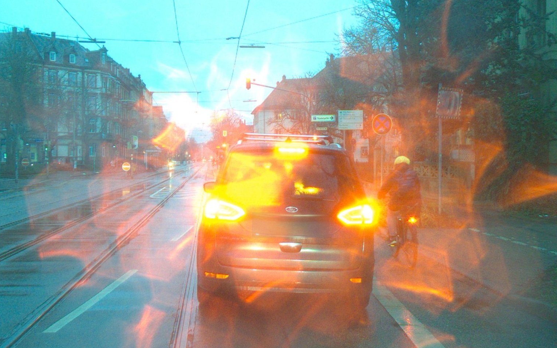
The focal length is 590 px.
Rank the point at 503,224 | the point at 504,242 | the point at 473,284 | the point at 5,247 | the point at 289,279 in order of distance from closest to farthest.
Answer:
the point at 289,279 → the point at 473,284 → the point at 5,247 → the point at 504,242 → the point at 503,224

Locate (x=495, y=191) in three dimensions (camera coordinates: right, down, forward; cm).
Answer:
(639, 49, 1752)

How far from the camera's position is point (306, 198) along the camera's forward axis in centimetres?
558

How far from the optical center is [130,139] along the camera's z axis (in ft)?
153

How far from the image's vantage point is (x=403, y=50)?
1507 centimetres

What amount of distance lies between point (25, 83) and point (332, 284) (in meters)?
62.5

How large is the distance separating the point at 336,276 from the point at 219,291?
42.8 inches

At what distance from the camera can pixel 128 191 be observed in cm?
4672

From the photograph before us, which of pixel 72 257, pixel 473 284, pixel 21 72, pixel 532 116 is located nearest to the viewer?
pixel 473 284

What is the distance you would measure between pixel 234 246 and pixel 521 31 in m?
18.0

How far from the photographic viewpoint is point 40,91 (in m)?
62.0

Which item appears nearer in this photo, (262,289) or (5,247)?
(262,289)

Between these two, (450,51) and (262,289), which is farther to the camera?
(450,51)

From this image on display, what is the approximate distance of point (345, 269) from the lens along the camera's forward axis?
18.2ft

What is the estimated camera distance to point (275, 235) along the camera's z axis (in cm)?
550

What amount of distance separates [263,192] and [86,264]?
4.37m

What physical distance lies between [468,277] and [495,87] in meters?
13.7

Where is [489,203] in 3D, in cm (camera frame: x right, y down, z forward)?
(722, 97, 2038)

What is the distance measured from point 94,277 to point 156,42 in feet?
106

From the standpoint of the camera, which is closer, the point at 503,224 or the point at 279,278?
the point at 279,278

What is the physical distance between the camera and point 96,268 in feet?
27.8

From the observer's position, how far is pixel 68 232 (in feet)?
41.5

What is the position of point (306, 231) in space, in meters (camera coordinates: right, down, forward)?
(0.26, 0.51, 5.54)
